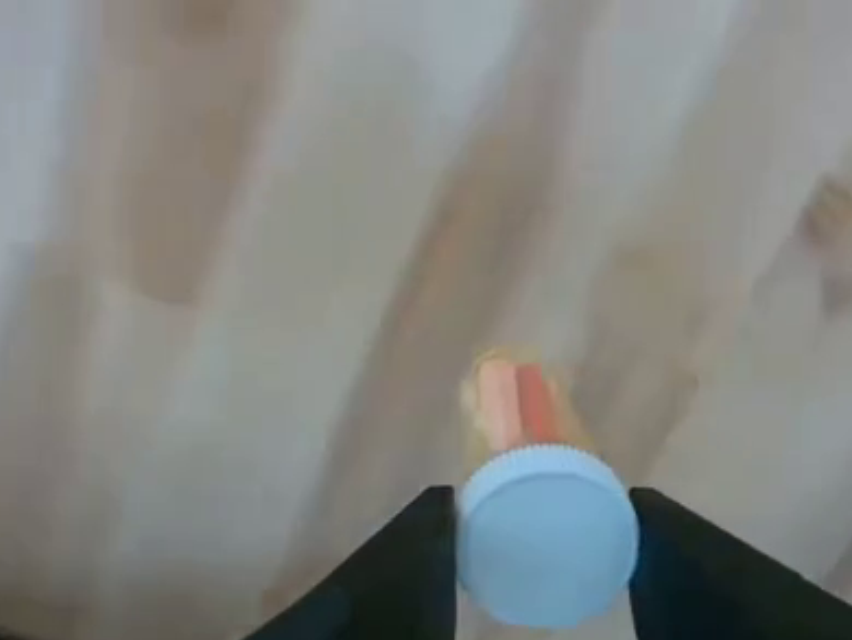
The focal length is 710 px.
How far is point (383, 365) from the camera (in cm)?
18.7
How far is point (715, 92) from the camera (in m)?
0.173
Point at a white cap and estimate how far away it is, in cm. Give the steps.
Position in the image: (547, 518)
Edges: (547, 446), (547, 625)
Size in the image = 625 - 446 = 179 px
Actual size: about 2.6 cm
Distance = focal length * actual size / size in the image = 710 * 2.6 / 179 = 10.3 cm
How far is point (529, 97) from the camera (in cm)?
16.8
